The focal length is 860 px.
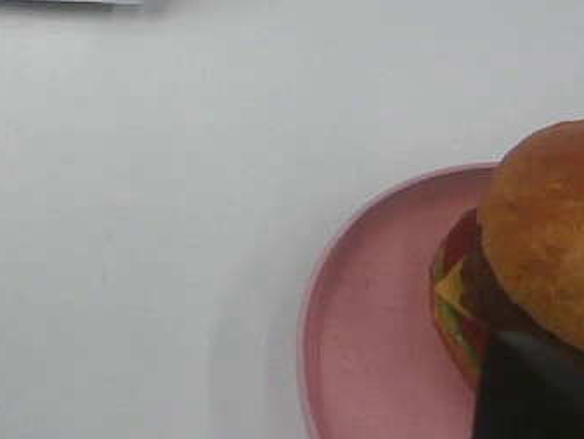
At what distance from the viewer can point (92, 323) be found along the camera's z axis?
38.8 cm

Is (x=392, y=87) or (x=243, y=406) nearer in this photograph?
(x=243, y=406)

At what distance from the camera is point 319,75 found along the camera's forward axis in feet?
1.594

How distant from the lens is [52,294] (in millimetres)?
396

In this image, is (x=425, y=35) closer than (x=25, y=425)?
No

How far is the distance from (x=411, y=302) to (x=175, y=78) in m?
0.183

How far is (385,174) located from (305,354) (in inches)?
4.86

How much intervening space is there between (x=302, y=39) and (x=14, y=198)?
0.190m

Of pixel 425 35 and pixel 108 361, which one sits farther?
pixel 425 35

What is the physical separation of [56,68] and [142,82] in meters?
0.052

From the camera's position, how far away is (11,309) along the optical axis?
390 millimetres

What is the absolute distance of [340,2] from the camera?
523 millimetres

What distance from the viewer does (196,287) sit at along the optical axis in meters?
0.402

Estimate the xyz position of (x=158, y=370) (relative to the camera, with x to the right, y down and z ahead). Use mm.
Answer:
(-58, 65, 377)

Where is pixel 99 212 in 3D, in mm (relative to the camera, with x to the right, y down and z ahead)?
(-95, -3, 424)

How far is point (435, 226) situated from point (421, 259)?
0.018m

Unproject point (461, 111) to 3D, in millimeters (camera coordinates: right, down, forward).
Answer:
(91, -58, 474)

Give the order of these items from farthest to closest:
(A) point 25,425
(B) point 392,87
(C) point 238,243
1. (B) point 392,87
2. (C) point 238,243
3. (A) point 25,425

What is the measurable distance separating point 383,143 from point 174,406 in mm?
178

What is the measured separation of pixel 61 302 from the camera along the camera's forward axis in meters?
0.394

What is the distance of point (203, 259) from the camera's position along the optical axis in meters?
0.411

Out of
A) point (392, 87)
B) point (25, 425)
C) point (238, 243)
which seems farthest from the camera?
point (392, 87)

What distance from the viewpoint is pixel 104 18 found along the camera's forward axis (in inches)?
19.91
